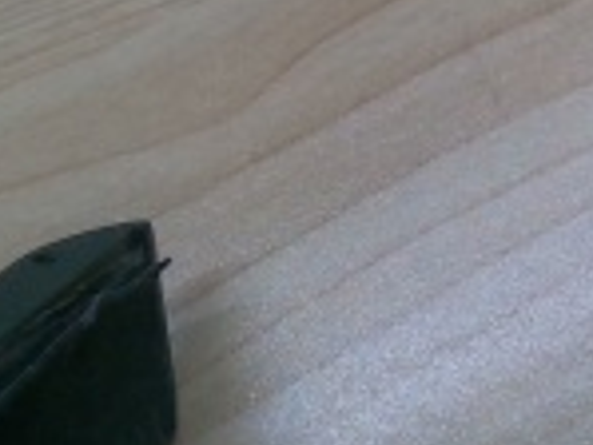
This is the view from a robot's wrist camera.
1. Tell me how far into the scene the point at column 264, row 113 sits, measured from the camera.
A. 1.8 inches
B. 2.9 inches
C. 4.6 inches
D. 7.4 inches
C. 4.6 inches
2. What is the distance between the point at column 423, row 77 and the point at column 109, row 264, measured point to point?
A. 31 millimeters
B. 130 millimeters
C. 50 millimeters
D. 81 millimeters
C. 50 millimeters
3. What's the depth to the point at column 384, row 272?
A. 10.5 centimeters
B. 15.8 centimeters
A. 10.5 centimeters
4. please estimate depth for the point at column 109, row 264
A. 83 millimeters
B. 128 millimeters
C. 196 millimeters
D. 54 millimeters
A. 83 millimeters
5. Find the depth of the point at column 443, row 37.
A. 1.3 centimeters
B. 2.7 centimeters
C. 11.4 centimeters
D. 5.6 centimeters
C. 11.4 centimeters
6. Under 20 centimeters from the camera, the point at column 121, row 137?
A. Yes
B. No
A. Yes
